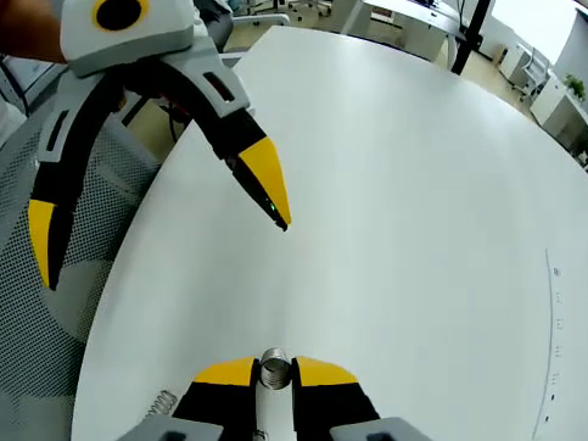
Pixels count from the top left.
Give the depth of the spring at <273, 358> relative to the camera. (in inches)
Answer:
From the viewpoint of this photo, the spring at <273, 358> is 4.2 inches away.
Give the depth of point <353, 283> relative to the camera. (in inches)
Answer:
From the viewpoint of this photo, point <353, 283> is 8.8 inches away.
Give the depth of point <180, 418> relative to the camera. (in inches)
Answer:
From the viewpoint of this photo, point <180, 418> is 2.0 inches away.
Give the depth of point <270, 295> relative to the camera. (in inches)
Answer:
From the viewpoint of this photo, point <270, 295> is 8.4 inches away.
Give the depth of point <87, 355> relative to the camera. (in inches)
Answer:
From the viewpoint of this photo, point <87, 355> is 6.5 inches away.
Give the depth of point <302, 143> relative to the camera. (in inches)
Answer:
From the viewpoint of this photo, point <302, 143> is 11.8 inches away.
